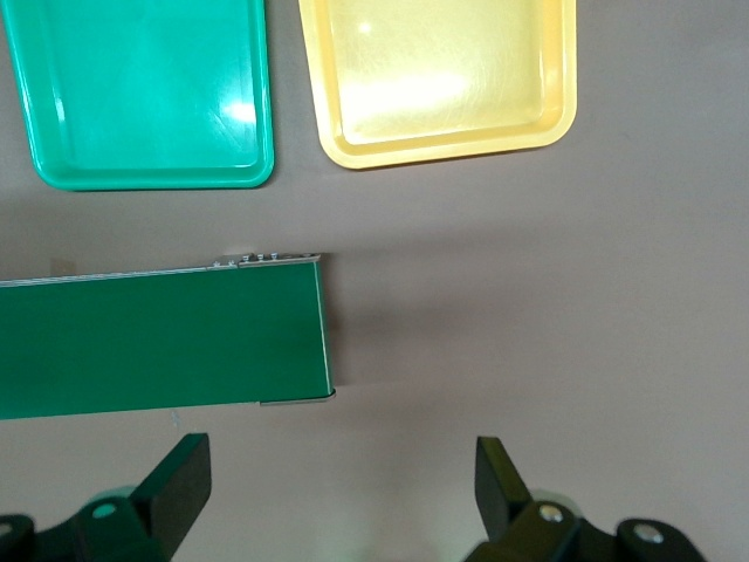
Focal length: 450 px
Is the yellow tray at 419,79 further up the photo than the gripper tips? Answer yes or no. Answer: Yes.
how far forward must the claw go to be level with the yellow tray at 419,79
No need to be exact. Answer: 13 in.
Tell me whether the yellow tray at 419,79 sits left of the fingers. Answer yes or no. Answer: No.
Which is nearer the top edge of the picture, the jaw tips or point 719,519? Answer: The jaw tips.
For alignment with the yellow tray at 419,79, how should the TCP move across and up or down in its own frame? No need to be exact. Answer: Right 2 in, up 9 in.
